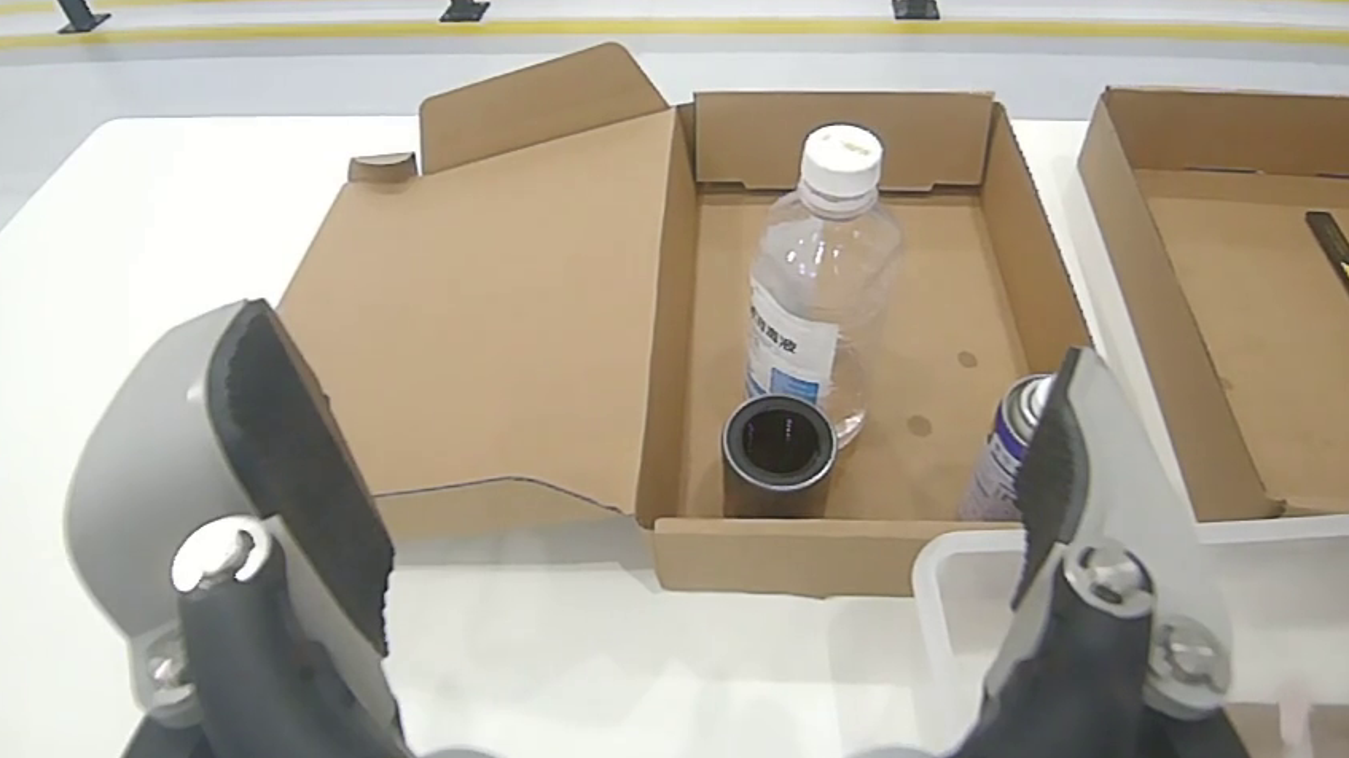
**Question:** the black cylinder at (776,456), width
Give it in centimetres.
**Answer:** About 5.0 cm.

